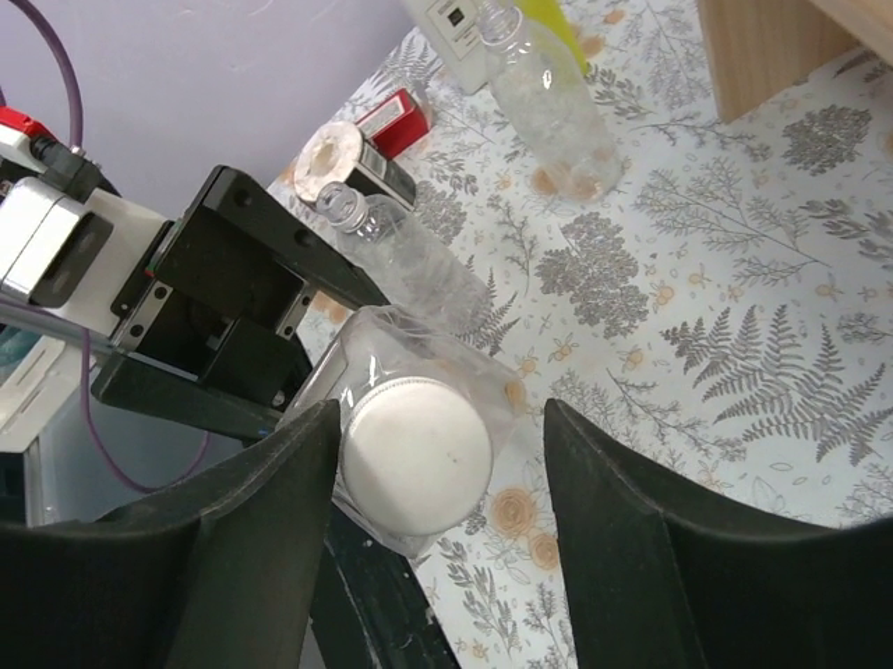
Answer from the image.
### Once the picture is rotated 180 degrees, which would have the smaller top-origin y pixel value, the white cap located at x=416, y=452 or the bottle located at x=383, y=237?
the white cap

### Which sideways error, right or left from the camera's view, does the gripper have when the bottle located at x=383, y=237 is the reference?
right

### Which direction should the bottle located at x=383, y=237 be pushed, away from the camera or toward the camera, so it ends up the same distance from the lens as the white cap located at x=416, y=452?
toward the camera

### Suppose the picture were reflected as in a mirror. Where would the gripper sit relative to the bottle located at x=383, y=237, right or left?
left

